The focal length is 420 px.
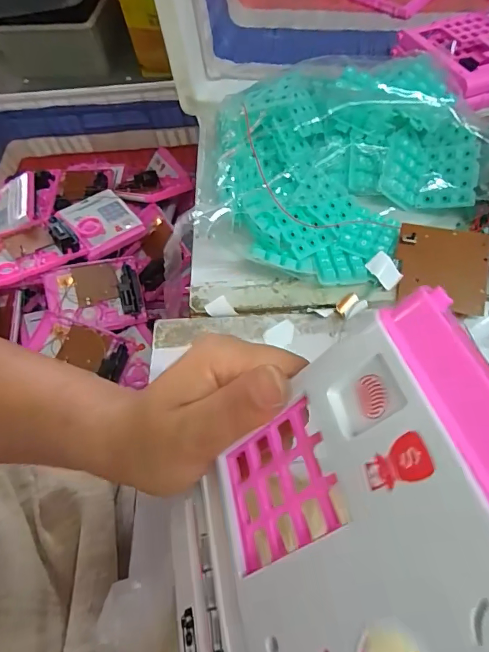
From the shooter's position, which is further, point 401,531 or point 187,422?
point 187,422

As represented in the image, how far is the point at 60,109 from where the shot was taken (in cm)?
97.0

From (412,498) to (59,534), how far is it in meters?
0.352

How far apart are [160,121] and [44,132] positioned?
302mm

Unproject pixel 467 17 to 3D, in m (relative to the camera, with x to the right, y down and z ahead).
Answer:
(0.262, -0.363, 0.439)

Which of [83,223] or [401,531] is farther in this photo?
[83,223]

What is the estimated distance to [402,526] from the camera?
0.126 metres

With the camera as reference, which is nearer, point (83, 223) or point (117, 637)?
point (117, 637)

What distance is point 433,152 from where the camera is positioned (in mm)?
374

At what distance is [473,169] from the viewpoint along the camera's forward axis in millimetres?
356

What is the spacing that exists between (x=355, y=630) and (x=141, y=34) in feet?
6.127

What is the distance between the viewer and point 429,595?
4.68 inches

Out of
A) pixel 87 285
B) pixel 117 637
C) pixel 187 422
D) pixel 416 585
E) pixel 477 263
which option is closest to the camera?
pixel 416 585

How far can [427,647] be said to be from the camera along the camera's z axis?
117mm

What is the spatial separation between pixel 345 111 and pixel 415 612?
1.188ft

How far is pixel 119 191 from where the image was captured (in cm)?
91.2

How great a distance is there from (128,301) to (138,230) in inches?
5.66

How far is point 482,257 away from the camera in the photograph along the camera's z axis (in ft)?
1.122

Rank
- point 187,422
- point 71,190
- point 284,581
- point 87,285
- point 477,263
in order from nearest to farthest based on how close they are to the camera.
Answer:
point 284,581 → point 187,422 → point 477,263 → point 87,285 → point 71,190

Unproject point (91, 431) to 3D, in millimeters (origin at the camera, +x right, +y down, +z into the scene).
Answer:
(-79, 52, 229)

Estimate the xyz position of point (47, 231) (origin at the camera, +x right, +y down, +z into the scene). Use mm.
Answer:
(-379, -190, 808)

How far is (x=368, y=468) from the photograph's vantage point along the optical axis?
0.450 ft

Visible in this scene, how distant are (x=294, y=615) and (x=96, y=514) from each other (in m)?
0.281
